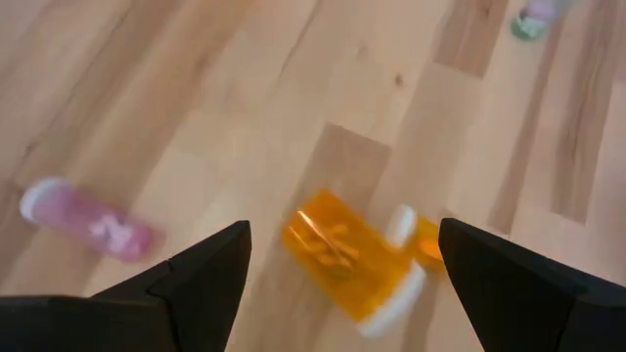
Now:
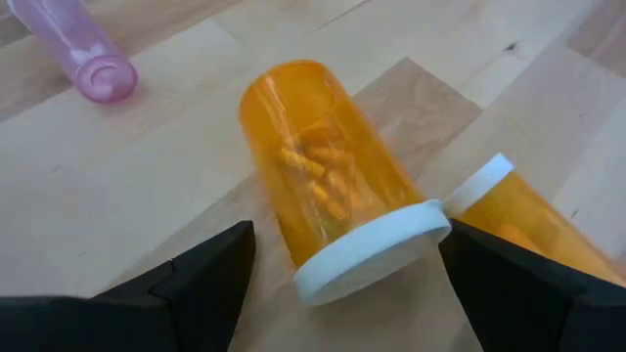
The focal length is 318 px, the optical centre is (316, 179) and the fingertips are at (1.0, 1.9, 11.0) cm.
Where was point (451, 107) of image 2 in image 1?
[370, 153]
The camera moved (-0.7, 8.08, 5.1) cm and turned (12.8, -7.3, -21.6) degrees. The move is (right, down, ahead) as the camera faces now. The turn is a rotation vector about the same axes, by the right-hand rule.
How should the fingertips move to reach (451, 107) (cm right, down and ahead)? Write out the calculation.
In image 1: (370, 153)
Lens distortion: small
With the camera's turn undone = (370, 153) rotated by (-12.8, 7.3, 21.6) degrees = (406, 254)
Shift in y = 254 - 107 = 147 px
Pixels from centre = 254 - 179 = 75 px
Depth = (focal length * move down - pixels from centre * move ahead) / shift = (318 * 8.08 - 75 * 5.1) / 147 = (2569.44 - 382.5) / 147 = 2186.94 / 147 = 14.9 cm
Right of the camera = (x - centre x) * depth / focal length = (451 - 316) * 14.9 / 318 = 6.3 cm
Down from the camera = (y - centre y) * depth / focal length = (107 - 179) * 14.9 / 318 = -3.4 cm
From the fingertips = (right, down, depth) - fingertips = (6.3, -3.4, 14.9) - (1.0, 1.9, 11.0) = (5.3, -5.3, 3.9) cm
Would closing now pinch that exact spot? no
